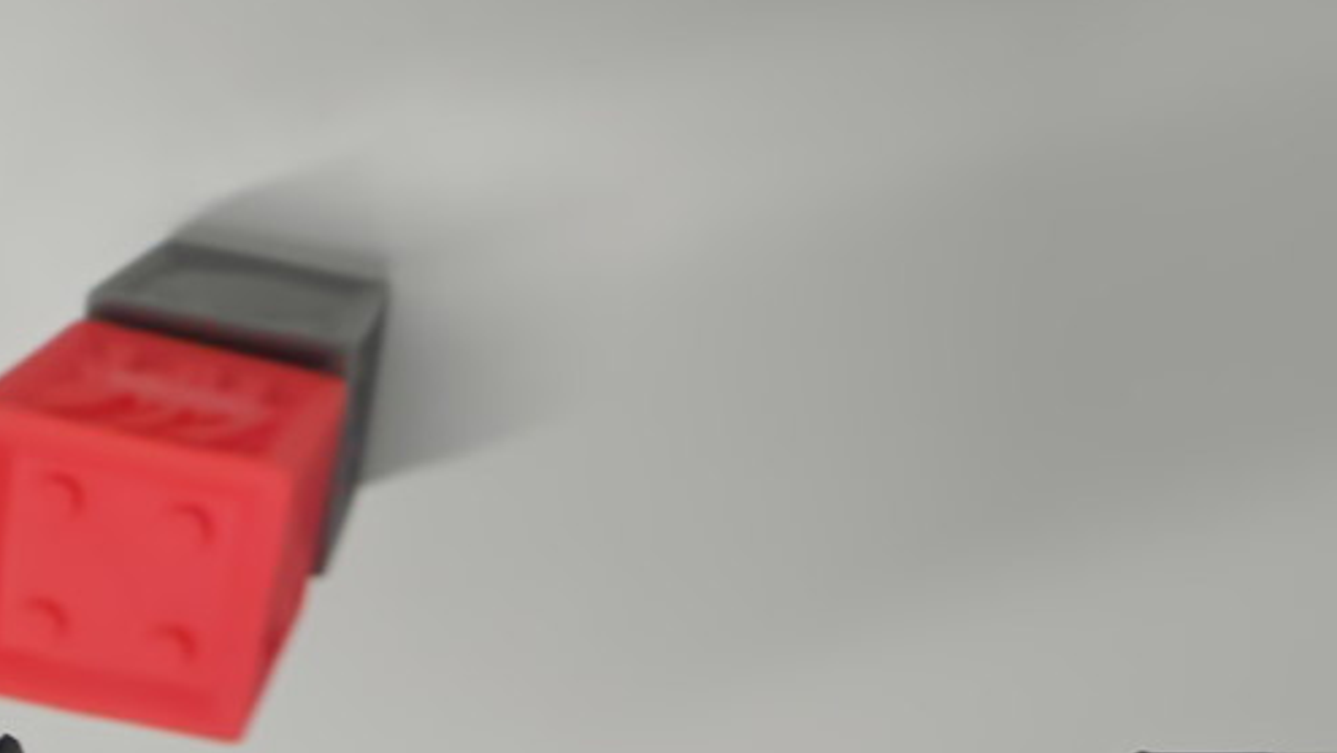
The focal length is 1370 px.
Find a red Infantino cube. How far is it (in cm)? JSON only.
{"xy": [142, 469], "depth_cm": 23.4}
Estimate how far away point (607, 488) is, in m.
0.34
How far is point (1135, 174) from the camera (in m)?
0.32
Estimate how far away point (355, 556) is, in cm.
35.1
